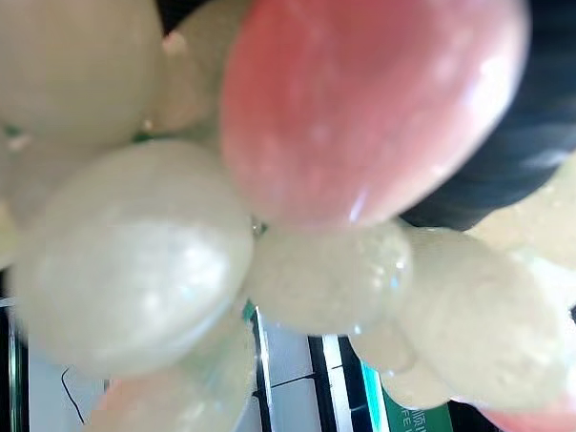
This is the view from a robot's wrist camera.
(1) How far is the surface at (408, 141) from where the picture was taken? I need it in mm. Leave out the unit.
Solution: 50
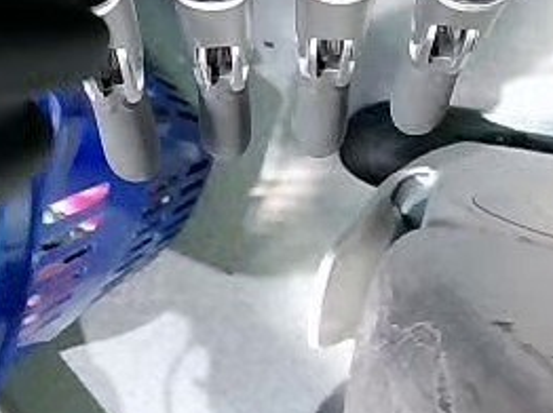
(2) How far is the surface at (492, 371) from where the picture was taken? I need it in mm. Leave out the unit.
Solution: 86
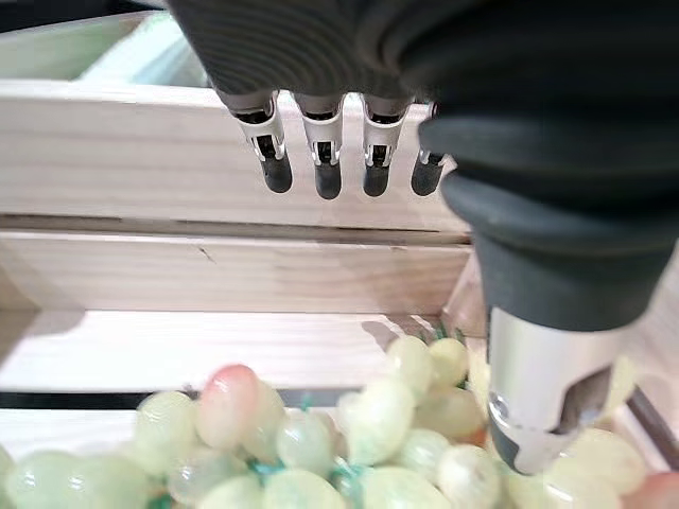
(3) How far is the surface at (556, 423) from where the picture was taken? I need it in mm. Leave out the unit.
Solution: 76
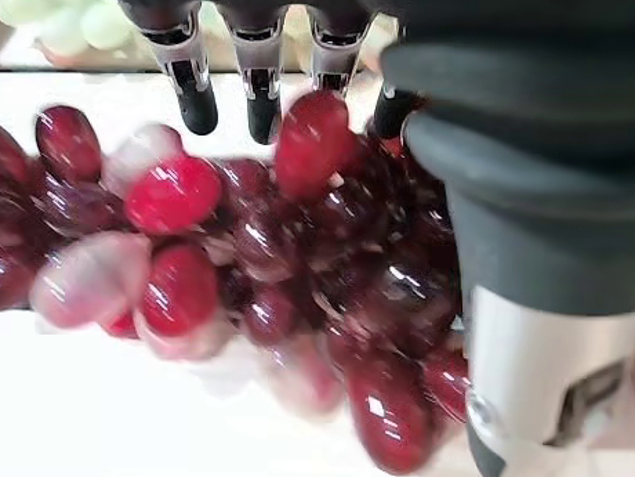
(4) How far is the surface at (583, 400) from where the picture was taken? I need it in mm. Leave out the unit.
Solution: 76
